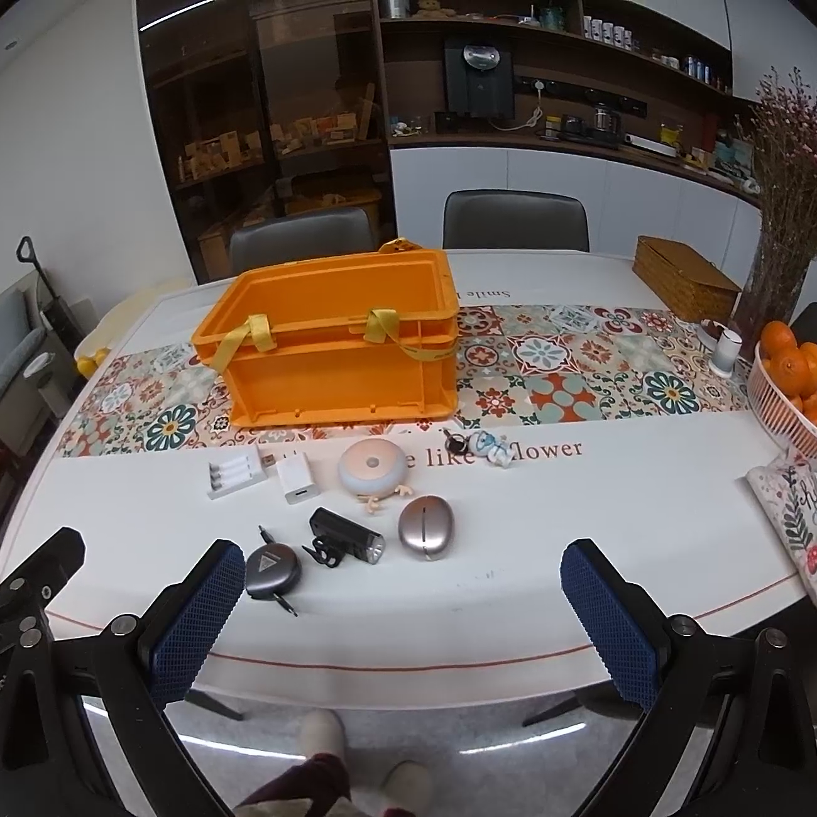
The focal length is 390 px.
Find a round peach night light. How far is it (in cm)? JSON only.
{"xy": [373, 469], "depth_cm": 38.3}
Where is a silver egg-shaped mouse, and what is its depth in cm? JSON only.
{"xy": [427, 526], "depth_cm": 33.9}
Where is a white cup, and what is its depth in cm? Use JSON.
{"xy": [727, 352], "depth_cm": 46.1}
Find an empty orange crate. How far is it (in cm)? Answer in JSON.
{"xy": [334, 352], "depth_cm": 40.3}
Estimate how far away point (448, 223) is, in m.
0.851
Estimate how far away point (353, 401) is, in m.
0.459
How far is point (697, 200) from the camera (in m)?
1.047
